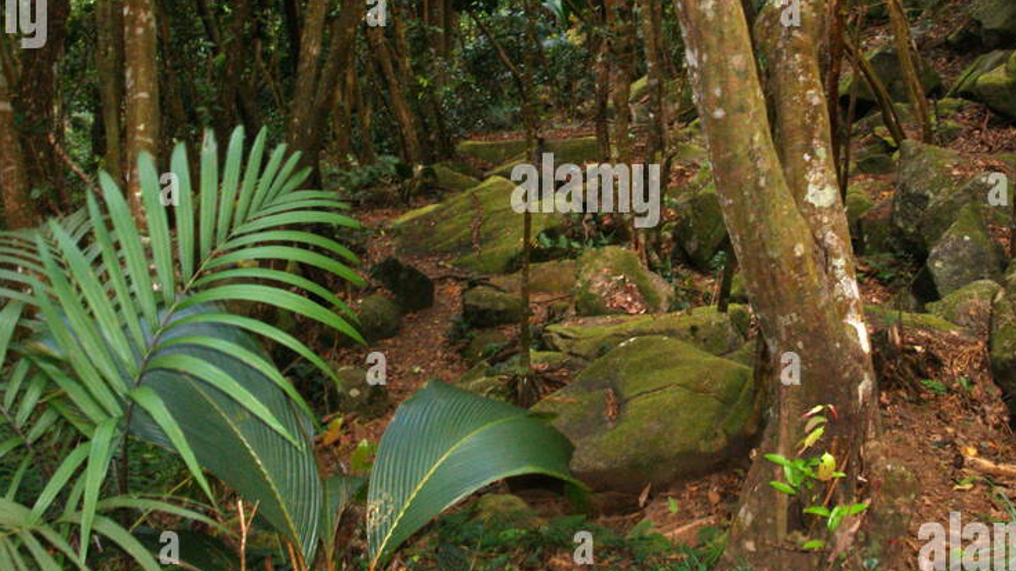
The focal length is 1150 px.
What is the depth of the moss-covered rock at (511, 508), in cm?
497.7
